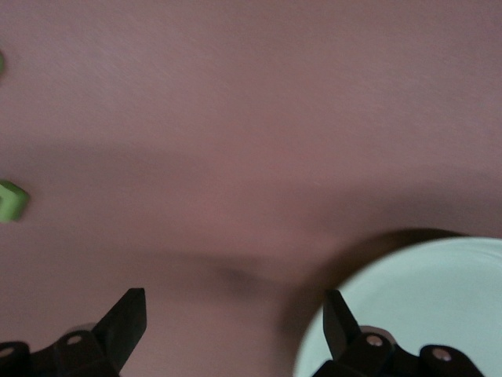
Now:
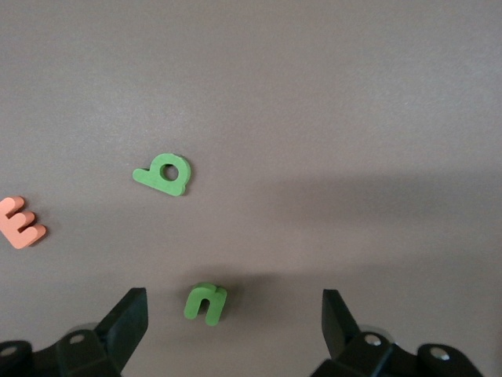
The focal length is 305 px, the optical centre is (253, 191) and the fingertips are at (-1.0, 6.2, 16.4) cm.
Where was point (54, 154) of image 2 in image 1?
out of view
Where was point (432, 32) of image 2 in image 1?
out of view
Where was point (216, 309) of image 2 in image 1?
[8, 207]
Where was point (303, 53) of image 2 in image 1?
out of view
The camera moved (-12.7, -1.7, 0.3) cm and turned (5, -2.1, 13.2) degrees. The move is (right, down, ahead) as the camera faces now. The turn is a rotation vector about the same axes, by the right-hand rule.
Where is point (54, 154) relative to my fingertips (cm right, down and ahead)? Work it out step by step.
In image 1: out of view, so can't triangulate
Depth by eye ≈ 19.5 cm
Right of the camera ≈ -12.9 cm
Down from the camera ≈ -2.4 cm
From the fingertips = (right, down, depth) - fingertips = (-12.9, -2.4, 19.5) - (-1.0, 6.2, 16.4) = (-11.9, -8.6, 3.1) cm
Between the fingers? no
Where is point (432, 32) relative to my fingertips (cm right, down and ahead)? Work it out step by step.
In image 1: out of view, so can't triangulate
Depth by eye ≈ 18.0 cm
Right of the camera ≈ 10.7 cm
Down from the camera ≈ -9.5 cm
From the fingertips = (right, down, depth) - fingertips = (10.7, -9.5, 18.0) - (-1.0, 6.2, 16.4) = (11.7, -15.7, 1.6) cm
Between the fingers? no
